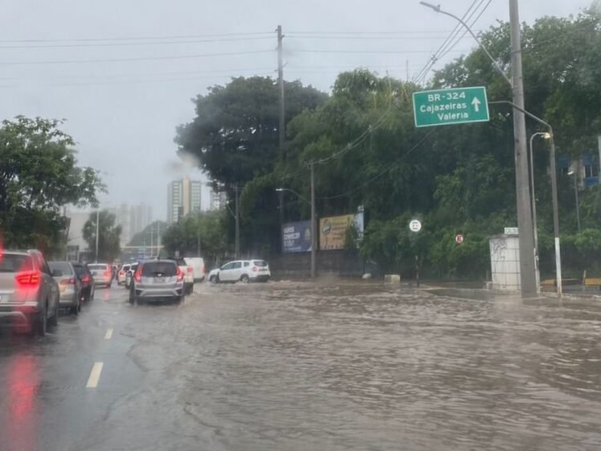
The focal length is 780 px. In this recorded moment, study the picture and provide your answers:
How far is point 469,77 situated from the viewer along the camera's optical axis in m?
46.1

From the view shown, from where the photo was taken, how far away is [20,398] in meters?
9.37

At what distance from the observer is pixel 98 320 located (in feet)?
67.6

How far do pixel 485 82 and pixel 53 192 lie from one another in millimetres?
24851

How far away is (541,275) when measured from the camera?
132ft

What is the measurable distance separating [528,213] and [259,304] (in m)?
10.8

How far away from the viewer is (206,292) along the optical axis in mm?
36018

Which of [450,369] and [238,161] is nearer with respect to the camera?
[450,369]

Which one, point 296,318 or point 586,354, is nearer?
point 586,354

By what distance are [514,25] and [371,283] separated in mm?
19769

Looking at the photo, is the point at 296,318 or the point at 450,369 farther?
the point at 296,318

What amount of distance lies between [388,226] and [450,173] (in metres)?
5.33

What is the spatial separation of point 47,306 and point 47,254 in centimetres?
3104

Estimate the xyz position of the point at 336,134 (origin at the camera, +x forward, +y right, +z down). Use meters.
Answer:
(58.50, 2.73, -6.88)

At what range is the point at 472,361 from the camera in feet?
40.3

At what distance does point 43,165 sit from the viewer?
1465 inches

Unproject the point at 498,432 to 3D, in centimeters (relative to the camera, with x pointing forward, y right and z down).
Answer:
(760, 194, 202)

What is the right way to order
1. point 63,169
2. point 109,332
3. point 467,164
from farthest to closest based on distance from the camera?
1. point 467,164
2. point 63,169
3. point 109,332

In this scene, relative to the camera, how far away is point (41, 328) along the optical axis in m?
15.9

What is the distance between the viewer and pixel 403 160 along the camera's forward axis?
52.3 m

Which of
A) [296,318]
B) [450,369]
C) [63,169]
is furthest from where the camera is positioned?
[63,169]

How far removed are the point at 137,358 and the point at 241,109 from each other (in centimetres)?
5779

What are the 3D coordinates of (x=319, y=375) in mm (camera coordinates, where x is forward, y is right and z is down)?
(11021, 263, 2128)
